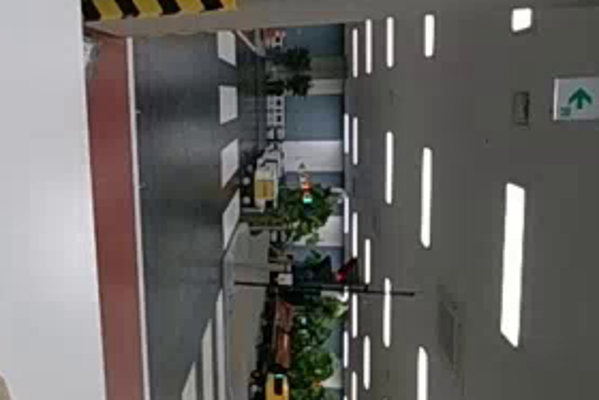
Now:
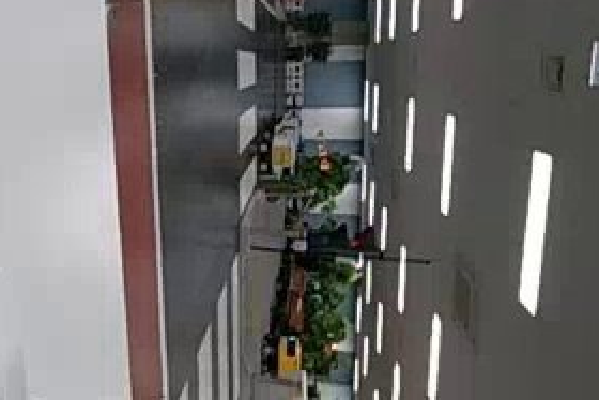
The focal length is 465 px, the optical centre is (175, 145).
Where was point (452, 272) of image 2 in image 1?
[435, 304]
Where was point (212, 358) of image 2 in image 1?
[198, 398]
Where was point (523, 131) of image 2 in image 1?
[497, 163]
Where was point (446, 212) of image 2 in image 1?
[427, 244]
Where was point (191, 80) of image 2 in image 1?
[173, 115]
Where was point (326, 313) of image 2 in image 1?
[313, 348]
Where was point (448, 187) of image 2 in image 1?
[428, 219]
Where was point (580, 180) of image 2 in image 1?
[552, 211]
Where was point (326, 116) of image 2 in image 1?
[307, 148]
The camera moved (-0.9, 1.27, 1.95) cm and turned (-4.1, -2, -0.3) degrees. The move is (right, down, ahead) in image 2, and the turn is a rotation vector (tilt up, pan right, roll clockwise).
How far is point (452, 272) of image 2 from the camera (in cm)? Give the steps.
Same point in image 1: (435, 304)
Lens distortion: small
Without the rotation = (435, 304) rotated by (4.1, 2, 0.3) degrees = (450, 272)
Shift in x = 450 - 452 = -2 px, too small to triangulate
Depth ~ 571.4 cm
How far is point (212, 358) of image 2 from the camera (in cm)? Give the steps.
Same point in image 1: (198, 398)
Lens distortion: small
Without the rotation = (198, 398) rotated by (4.1, 2, 0.3) degrees = (212, 357)
Shift in y = 357 - 358 = -1 px, too small to triangulate
Depth ~ 501.1 cm
